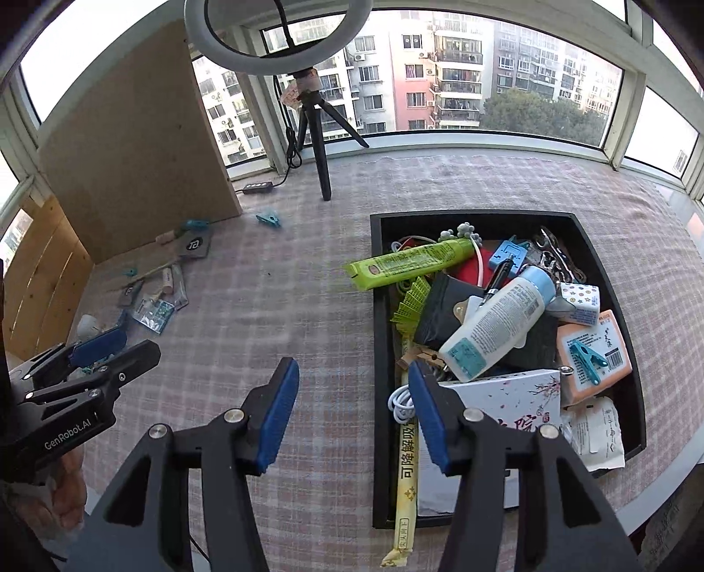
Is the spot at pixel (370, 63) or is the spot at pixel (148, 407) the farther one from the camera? The spot at pixel (370, 63)
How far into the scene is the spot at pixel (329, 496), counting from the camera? 21.9cm
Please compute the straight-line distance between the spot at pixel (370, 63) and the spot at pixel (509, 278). 45.5cm
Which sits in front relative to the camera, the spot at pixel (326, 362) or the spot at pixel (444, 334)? The spot at pixel (444, 334)
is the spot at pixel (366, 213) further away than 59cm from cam No
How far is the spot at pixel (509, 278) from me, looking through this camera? 26.9cm
